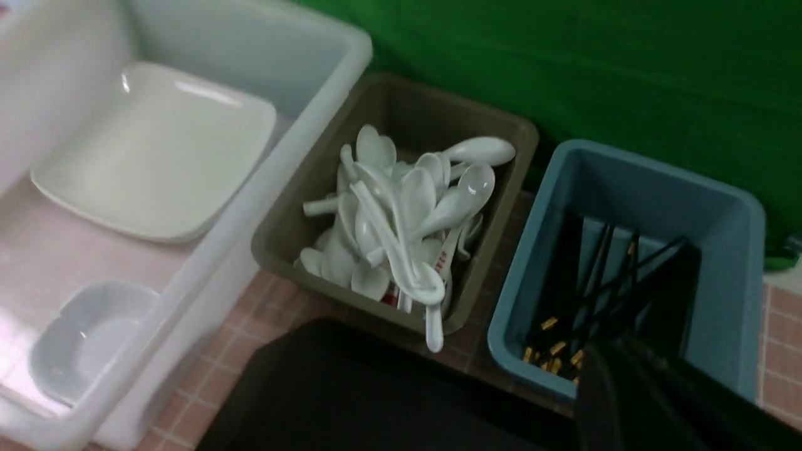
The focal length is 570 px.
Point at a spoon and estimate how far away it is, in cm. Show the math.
Location: (483, 149)
Endpoints: (451, 146), (515, 153)
Apparent span = √((515 - 451)² + (153 - 146)²) = 64 px
True span ≈ 7.3 cm
Distance from the camera = focal length · true span / apparent span = 570 · 7.3 / 64 = 65.0 cm
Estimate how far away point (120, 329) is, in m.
0.58
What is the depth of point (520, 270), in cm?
55.0
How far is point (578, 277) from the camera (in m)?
0.65
